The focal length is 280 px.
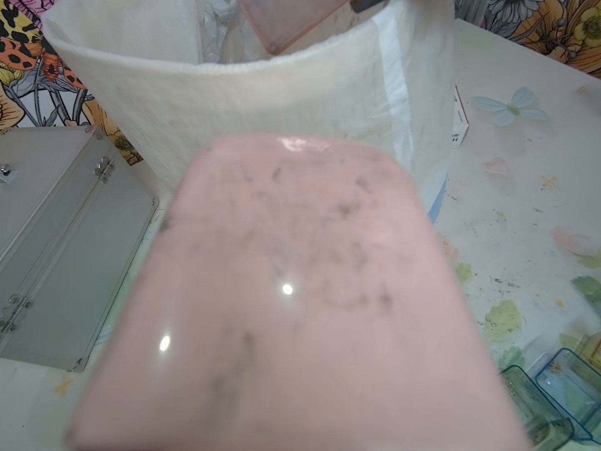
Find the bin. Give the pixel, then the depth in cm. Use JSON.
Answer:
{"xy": [261, 101], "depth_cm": 12.0}

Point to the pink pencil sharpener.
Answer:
(292, 304)

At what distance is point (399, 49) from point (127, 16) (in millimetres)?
235

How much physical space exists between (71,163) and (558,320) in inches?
22.83

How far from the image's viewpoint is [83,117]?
448 mm

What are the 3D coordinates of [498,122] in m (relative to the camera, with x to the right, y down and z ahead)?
(0.340, -0.167, 0.493)

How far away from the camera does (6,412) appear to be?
33.7cm

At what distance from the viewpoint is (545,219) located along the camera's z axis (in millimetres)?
394

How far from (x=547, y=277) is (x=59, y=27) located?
52.5cm

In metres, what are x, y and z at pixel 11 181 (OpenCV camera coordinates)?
(-0.341, -0.049, 0.309)

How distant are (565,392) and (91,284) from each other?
1.770 feet

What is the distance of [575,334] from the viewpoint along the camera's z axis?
0.323 meters

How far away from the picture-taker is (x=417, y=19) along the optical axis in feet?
0.444

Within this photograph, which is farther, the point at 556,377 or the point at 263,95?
the point at 556,377

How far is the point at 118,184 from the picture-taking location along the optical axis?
385 mm

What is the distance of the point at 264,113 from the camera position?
0.125 m

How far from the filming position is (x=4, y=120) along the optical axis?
15.75 inches

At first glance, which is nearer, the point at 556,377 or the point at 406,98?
the point at 406,98

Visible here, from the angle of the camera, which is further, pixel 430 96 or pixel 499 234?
pixel 499 234
